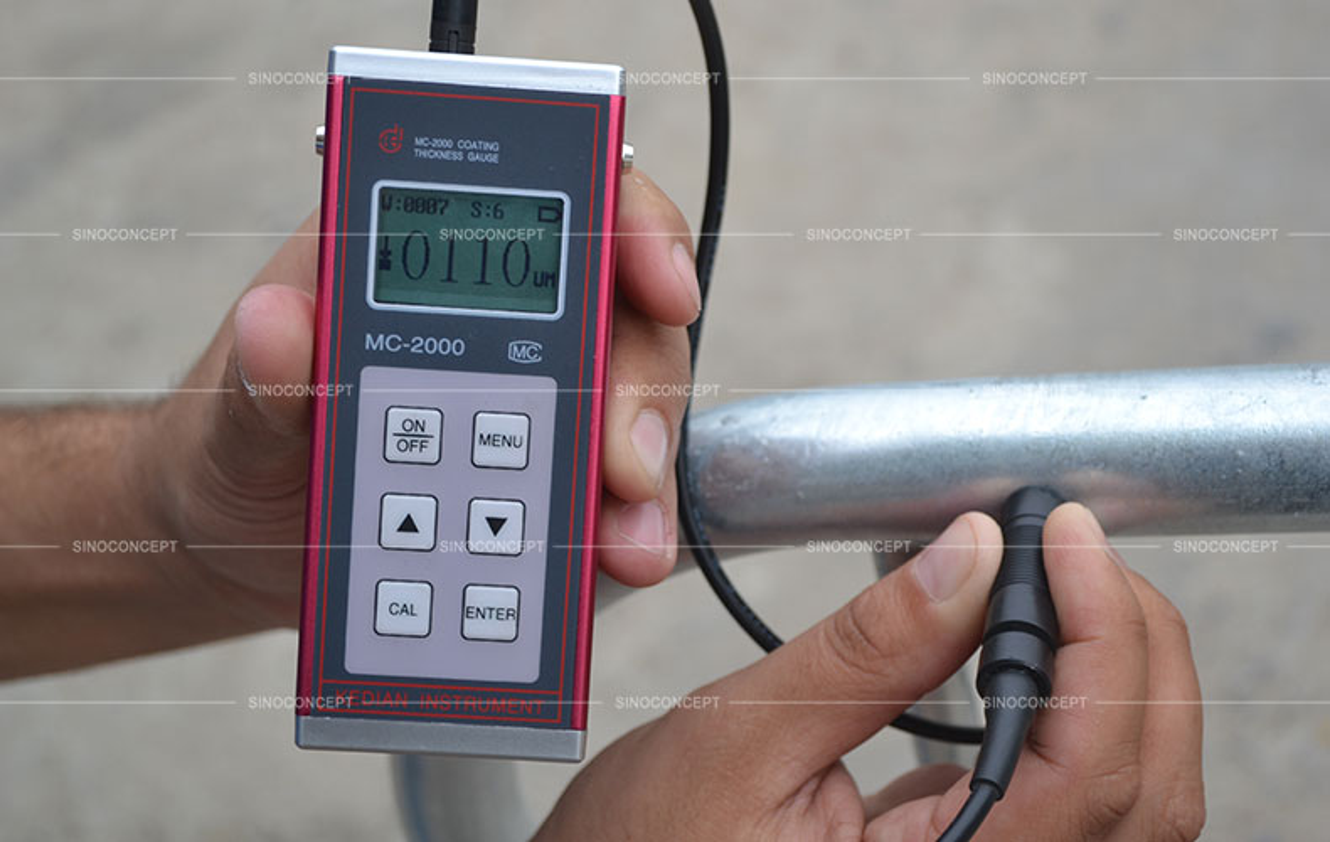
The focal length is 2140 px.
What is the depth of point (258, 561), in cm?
48.7
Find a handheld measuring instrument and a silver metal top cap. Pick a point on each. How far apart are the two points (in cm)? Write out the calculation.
Handheld measuring instrument: pixel (458, 401), depth: about 38.3 cm
Silver metal top cap: pixel (477, 71), depth: about 38.1 cm
Difference in the image plane: about 5.9 cm
Depth difference = 38.3 - 38.1 = 0.2 cm
Distance = sqrt(difference in the image plane^2 + depth difference^2) = sqrt(5.9^2 + 0.2^2) = 5.9 cm
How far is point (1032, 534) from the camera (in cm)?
35.1
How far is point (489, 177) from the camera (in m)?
0.383
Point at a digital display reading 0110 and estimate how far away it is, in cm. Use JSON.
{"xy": [467, 250], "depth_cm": 38.5}
